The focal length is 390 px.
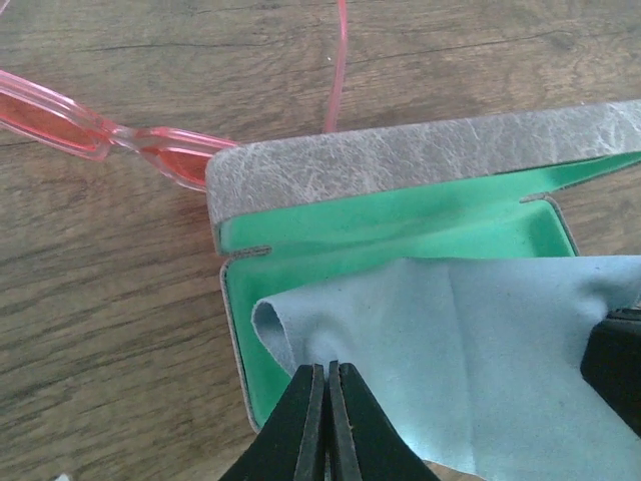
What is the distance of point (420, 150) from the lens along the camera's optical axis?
3.82 inches

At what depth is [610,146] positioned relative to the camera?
0.113m

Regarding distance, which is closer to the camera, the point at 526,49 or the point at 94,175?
the point at 94,175

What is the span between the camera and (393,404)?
116 millimetres

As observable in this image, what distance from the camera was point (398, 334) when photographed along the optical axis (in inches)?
4.71

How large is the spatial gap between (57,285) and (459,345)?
145 millimetres

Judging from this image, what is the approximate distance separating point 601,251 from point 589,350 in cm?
15.3

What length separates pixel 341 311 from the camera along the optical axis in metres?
0.105

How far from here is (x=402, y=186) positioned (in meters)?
0.094

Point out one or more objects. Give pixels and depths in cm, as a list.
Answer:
- sunglasses (60, 120): 16.6 cm
- pale blue cloth (481, 351): 11.2 cm

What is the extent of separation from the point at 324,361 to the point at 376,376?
23mm

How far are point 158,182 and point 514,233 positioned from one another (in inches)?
6.71

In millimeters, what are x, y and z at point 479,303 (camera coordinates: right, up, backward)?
(45, -17, -114)

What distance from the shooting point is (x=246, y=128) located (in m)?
0.185

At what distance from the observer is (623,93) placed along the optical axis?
0.252 m

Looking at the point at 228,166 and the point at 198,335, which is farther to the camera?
the point at 198,335

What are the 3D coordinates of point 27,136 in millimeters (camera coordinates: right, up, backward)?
(-124, 45, -162)

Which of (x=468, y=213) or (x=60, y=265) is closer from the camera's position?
(x=60, y=265)
